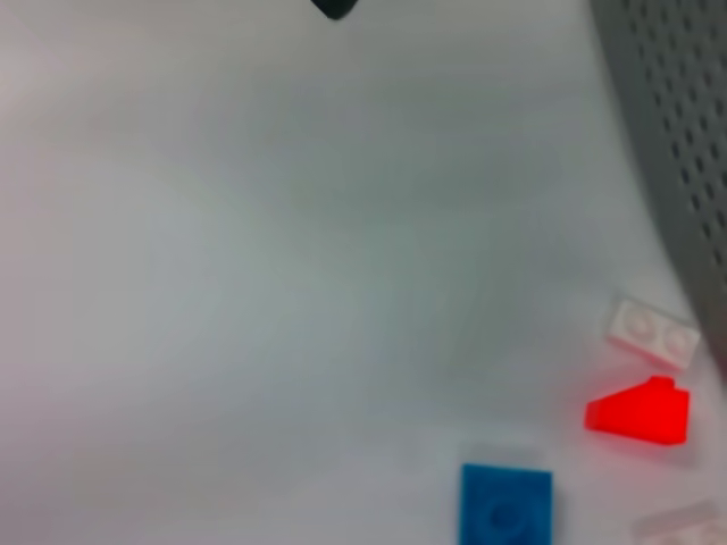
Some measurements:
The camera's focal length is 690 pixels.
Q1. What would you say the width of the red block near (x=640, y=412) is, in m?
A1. 0.020 meters, roughly.

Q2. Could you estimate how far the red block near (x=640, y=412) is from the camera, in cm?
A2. The red block near (x=640, y=412) sits about 25.9 centimeters away.

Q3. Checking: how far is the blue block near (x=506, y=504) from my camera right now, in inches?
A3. 10.1 inches.

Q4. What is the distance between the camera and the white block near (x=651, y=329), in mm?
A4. Approximately 278 millimeters.

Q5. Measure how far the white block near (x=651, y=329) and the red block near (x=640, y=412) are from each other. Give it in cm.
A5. Roughly 3.7 centimeters.

